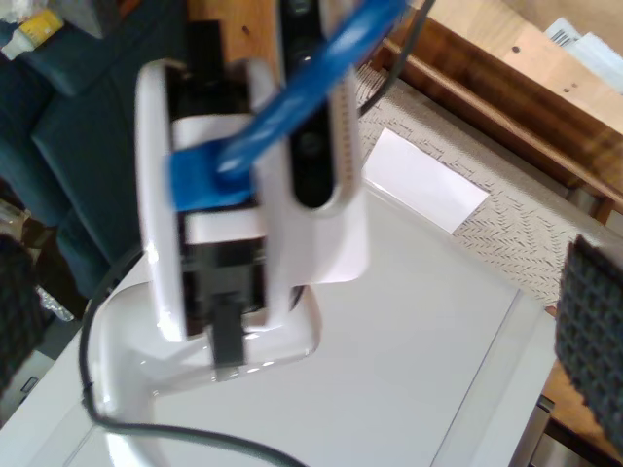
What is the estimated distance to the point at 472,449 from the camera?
1460 mm

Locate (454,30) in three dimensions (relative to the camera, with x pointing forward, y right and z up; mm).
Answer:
(572, 130, 193)

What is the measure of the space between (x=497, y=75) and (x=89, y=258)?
1.68 meters

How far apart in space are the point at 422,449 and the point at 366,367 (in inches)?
9.20

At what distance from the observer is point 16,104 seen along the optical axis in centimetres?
169.4

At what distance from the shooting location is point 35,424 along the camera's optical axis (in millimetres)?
1260

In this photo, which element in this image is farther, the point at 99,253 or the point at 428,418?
the point at 99,253

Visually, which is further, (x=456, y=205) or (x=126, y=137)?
(x=126, y=137)

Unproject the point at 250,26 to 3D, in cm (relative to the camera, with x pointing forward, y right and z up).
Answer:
(204.6, -23.3, 70.3)

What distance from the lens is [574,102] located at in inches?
22.28

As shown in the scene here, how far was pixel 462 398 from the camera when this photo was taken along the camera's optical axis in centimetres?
149.7

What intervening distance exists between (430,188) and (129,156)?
1274mm

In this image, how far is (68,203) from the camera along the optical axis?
2.12 meters

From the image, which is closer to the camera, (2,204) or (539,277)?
(539,277)

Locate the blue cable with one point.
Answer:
[303, 97]

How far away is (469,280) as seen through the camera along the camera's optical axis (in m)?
1.60

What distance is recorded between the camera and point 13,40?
5.350 feet

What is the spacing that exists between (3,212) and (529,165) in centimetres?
233.6
